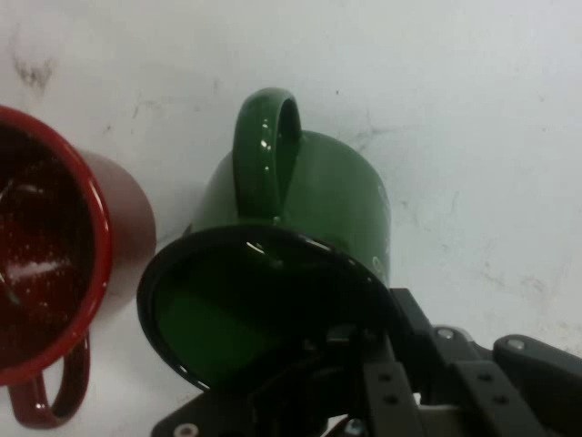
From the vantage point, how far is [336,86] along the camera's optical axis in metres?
0.286

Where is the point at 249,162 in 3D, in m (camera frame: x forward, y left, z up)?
(0.138, 0.011, 0.014)

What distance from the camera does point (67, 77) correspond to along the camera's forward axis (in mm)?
287

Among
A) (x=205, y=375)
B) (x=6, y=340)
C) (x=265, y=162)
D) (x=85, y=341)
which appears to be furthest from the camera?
(x=85, y=341)

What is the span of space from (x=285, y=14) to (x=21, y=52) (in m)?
0.138

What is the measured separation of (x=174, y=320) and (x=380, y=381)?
0.095m

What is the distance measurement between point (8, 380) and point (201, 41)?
0.182 m

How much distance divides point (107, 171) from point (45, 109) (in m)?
0.073

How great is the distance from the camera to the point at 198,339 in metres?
0.192

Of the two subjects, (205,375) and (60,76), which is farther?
(60,76)

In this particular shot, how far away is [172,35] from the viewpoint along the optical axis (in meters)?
0.286

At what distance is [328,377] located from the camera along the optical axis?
0.135 m

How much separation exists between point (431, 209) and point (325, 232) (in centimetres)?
15.4

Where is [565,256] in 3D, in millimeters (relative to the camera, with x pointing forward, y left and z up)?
(286, -141, -20)

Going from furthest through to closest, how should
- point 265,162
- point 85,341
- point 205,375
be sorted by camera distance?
1. point 85,341
2. point 205,375
3. point 265,162

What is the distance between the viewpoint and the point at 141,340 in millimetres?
287

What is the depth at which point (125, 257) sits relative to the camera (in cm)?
22.3

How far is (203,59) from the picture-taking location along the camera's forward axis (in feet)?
0.940

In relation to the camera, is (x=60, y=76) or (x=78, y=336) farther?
(x=60, y=76)

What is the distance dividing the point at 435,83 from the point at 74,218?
7.82 inches

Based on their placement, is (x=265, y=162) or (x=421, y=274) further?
(x=421, y=274)

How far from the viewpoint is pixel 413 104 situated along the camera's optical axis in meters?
0.286

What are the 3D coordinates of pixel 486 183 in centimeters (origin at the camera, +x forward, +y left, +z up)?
(28.6, -10.1, 1.8)
